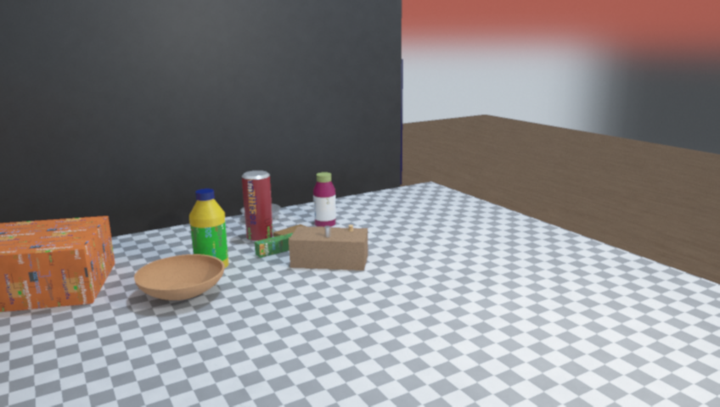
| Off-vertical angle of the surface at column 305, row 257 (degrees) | 0 |
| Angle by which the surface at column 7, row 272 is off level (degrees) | 90 |
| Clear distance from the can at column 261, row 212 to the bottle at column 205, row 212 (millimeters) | 91 |
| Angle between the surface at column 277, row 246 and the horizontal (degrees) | 89 |
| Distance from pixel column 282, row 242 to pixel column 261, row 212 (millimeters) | 81 |
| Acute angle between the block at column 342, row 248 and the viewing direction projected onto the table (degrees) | 83 |
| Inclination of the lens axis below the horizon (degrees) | 17 |
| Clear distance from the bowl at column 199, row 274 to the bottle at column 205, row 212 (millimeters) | 12 |
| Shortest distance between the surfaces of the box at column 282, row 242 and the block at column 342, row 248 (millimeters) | 19 |
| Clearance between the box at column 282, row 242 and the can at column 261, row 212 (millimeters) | 46 |
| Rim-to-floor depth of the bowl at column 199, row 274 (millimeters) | 34 |
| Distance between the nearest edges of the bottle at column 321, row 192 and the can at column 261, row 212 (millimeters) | 101 |
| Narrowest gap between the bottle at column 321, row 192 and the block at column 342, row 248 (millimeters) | 142 |
